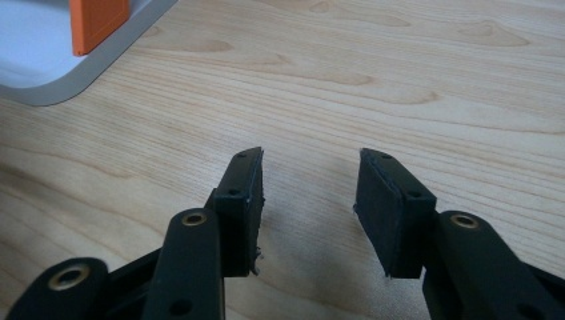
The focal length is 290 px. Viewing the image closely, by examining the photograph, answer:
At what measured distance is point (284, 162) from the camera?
128 millimetres

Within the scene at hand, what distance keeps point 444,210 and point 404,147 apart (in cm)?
3.2

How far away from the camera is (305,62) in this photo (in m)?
0.163

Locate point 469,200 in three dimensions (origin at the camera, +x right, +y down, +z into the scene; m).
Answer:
(0.076, 0.017, 0.116)

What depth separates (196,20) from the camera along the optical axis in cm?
18.7

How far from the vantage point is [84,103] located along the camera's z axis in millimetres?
150

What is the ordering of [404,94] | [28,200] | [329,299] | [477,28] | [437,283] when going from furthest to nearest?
1. [477,28]
2. [404,94]
3. [28,200]
4. [329,299]
5. [437,283]

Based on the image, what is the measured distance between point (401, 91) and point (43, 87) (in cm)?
17.9

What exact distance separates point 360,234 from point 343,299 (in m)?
0.024

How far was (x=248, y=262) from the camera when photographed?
0.075 m

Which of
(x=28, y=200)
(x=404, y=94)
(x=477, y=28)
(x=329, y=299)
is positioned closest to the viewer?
(x=329, y=299)

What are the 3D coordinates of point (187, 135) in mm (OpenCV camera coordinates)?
(-45, -12, 137)

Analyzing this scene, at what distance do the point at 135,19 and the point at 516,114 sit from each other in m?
0.214

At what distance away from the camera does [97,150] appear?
134 mm

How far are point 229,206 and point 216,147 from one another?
0.219 feet

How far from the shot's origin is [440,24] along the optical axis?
18.0 cm

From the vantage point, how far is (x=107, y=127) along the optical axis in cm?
14.1

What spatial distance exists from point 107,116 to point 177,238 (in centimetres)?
11.2

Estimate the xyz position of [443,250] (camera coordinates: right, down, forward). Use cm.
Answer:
(3.4, 1.9, 6.2)

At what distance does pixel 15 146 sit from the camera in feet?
0.445

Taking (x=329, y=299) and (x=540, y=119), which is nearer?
(x=329, y=299)

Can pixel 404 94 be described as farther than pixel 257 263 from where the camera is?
Yes

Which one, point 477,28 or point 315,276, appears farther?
point 477,28
